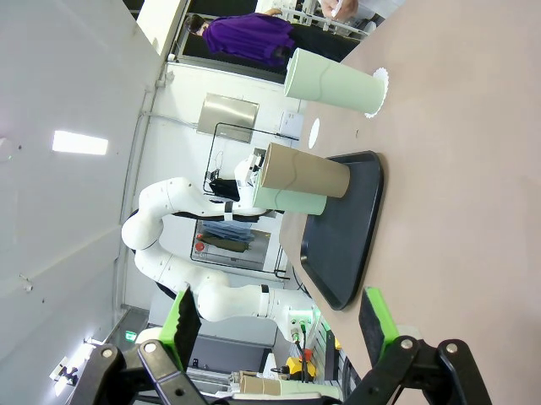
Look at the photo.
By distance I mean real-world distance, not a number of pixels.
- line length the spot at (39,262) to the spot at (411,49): 277.9 cm
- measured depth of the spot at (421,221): 32.2 cm
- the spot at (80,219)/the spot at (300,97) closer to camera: The spot at (300,97)
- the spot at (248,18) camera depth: 197.8 cm
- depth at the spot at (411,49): 38.5 cm
